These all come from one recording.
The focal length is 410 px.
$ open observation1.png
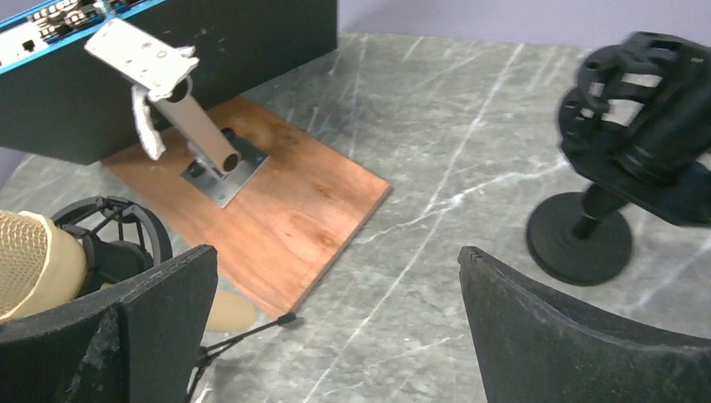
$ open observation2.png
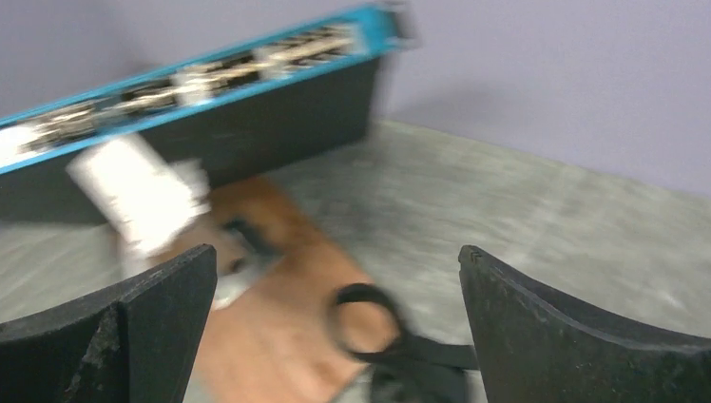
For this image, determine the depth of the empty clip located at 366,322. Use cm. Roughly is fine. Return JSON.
{"answer_cm": 47}
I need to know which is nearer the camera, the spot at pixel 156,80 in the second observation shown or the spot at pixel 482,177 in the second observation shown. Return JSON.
{"answer": "spot at pixel 156,80 in the second observation shown"}
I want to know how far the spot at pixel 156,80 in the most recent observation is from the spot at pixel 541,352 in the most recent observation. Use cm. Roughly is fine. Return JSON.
{"answer_cm": 34}
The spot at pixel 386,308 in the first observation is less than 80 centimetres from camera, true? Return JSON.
{"answer": true}
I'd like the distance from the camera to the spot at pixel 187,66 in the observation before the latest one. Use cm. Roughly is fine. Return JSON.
{"answer_cm": 33}
